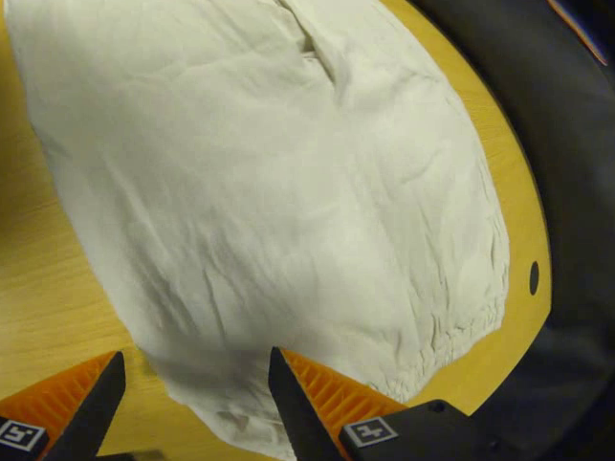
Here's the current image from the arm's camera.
Q1. Would you say the cream trousers at pixel (252, 162) or the surface at (76, 215) is farther from the camera?
A1. Of the cream trousers at pixel (252, 162) and the surface at (76, 215), the one with the larger depth is the cream trousers at pixel (252, 162).

Q2. Which of these two is further from the camera: the surface at (300, 347), the surface at (12, 206)?
A2. Looking at the surface at (300, 347) and the surface at (12, 206), the one further back is the surface at (300, 347).

Q3. Compared to the wooden bench at pixel (4, 258), how much farther from the lens is the surface at (330, 290)? Roughly is fine.
A3. The extra depth of the surface at (330, 290) over the wooden bench at pixel (4, 258) is 8 cm.

Q4. Is the camera closer to the surface at (270, 148) than to the surface at (9, 277)? Return a boolean.
A4. false

Q5. How far from the camera would you say the surface at (184, 451) is? Roughly is fine.
A5. The surface at (184, 451) is at a depth of 12 cm.

Q6. What's the as-the-crow-flies distance from the cream trousers at pixel (252, 162) to the surface at (184, 451)? Roughly is fine.
A6. The distance separating the cream trousers at pixel (252, 162) and the surface at (184, 451) is roughly 19 cm.

